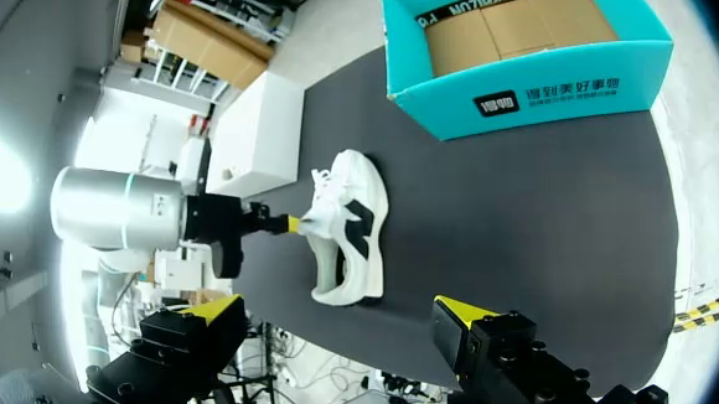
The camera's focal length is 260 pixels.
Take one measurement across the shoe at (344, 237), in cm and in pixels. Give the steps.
Real span ≈ 28.3 cm
Endpoints: (344, 151), (344, 305)
Span in the image = 305 − 151 = 154 px
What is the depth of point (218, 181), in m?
0.833
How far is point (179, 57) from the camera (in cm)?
351.8
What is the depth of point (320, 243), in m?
0.457
